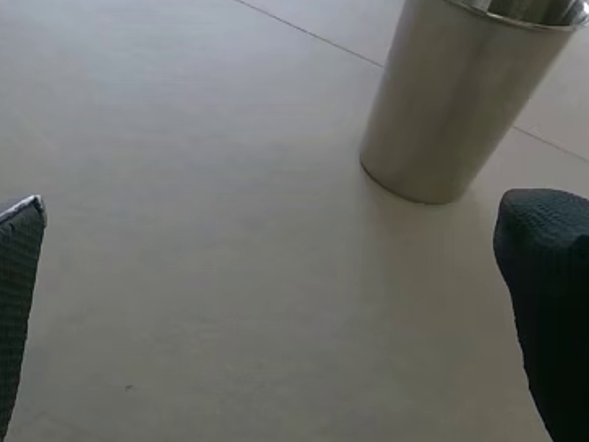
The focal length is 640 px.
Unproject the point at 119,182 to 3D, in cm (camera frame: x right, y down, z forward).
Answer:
(-5.9, -1.3, 21.2)

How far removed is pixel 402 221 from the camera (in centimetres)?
23.8

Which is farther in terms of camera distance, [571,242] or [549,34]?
[549,34]

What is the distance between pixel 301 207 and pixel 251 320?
0.189ft

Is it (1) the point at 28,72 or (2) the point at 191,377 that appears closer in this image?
(2) the point at 191,377

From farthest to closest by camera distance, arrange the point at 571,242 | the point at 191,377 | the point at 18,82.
the point at 18,82 > the point at 191,377 > the point at 571,242

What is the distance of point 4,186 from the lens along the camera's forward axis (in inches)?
7.76

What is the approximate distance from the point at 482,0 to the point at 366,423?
0.553ft

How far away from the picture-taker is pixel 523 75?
0.220 meters

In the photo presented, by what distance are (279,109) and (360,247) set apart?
7.9 cm

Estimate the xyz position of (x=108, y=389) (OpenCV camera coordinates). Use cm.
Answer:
(-4.6, 4.1, 15.6)

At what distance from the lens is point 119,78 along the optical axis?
0.255 meters

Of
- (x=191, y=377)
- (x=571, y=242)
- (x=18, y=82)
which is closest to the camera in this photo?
(x=571, y=242)

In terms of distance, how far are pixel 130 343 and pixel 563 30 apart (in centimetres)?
16.2

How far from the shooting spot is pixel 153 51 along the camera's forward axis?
27.8cm

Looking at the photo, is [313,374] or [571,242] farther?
[313,374]

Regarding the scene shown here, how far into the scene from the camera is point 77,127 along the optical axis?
0.745ft

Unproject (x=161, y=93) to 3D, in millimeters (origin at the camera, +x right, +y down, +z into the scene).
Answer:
(-54, -52, 256)

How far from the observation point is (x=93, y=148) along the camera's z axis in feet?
0.726

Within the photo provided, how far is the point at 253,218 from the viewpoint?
218 millimetres

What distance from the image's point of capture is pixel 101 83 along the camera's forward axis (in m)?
0.250

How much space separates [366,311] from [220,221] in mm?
54

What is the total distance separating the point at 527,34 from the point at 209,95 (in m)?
0.122
